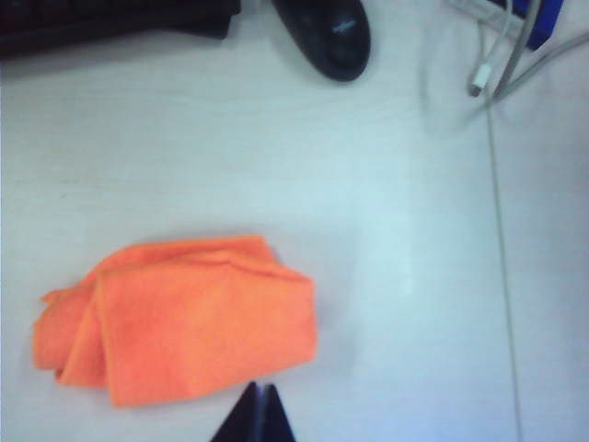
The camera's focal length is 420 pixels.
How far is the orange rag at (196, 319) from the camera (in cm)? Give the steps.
Real size ≈ 16.3 cm
Opposite edges: (34, 333), (313, 310)
Apparent size = √((313 − 34)² + (333 − 310)²) = 280 px
Distance from the camera = focal length × real size / apparent size = 420 × 16.3 / 280 = 24.4 cm
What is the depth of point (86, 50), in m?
0.325
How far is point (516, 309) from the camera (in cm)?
32.7
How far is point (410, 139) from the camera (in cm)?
35.0
